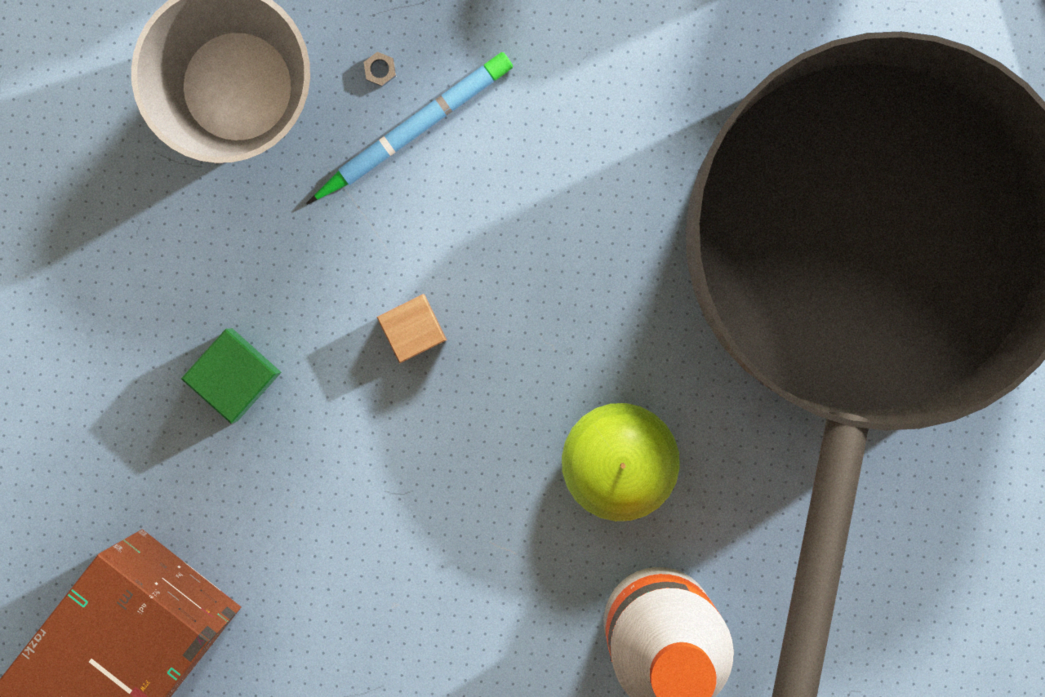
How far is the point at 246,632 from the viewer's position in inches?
58.20

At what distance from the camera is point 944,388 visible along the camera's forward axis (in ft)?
4.832

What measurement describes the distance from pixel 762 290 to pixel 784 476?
4.01 inches

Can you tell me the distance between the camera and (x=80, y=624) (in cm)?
132.3

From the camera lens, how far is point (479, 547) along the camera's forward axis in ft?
4.848

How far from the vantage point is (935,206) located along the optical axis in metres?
1.471

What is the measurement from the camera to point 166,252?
1476 mm

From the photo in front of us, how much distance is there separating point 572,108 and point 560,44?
35 mm

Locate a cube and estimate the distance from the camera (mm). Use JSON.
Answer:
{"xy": [411, 328], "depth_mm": 1449}

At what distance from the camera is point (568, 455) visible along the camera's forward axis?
1.435m

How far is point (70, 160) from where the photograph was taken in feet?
4.840

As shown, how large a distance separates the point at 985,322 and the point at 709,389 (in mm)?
154

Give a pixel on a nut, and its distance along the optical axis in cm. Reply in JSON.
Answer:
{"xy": [375, 59], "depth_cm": 146.6}

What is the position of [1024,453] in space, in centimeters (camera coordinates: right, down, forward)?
(27.3, 5.7, 147.7)

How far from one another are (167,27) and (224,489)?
9.97 inches

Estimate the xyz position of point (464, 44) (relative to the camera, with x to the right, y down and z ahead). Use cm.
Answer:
(-3.1, -16.5, 147.4)
